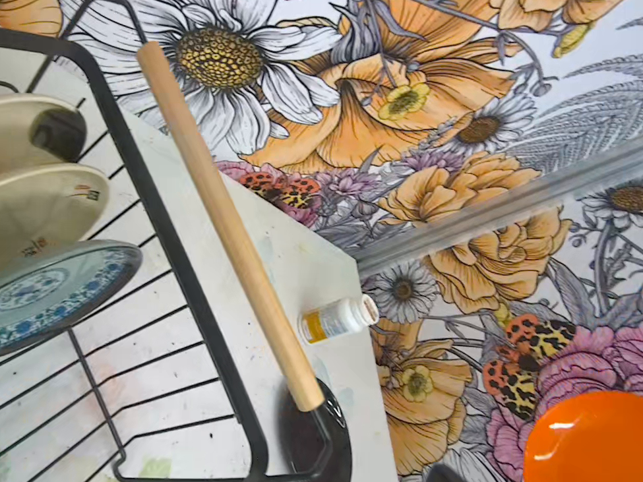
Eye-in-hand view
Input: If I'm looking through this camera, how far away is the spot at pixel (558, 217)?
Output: approximately 85.9 centimeters
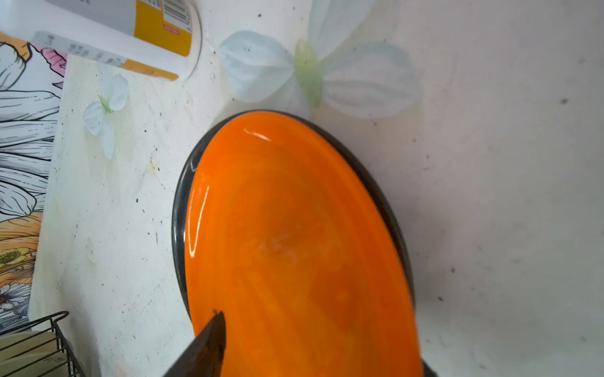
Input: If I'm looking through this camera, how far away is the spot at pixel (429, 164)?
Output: approximately 9.2 centimeters
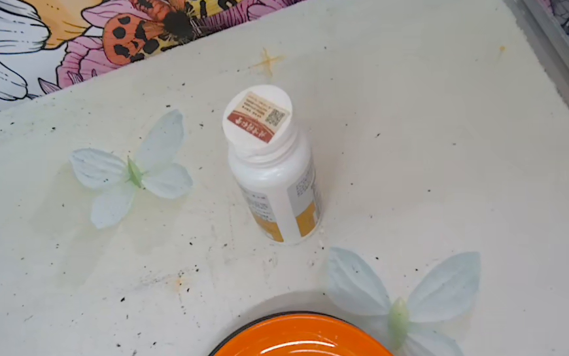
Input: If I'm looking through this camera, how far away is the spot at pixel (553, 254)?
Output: approximately 28.5 centimeters
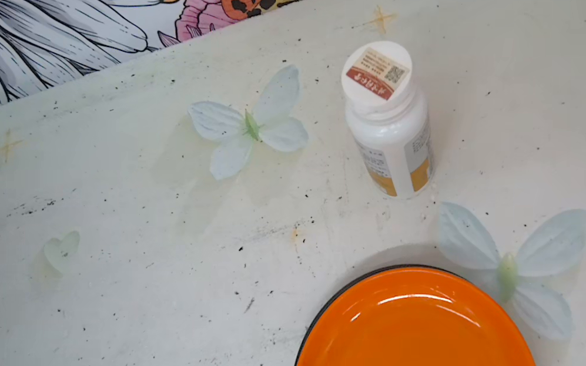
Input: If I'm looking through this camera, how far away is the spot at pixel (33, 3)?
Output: approximately 41.1 centimeters
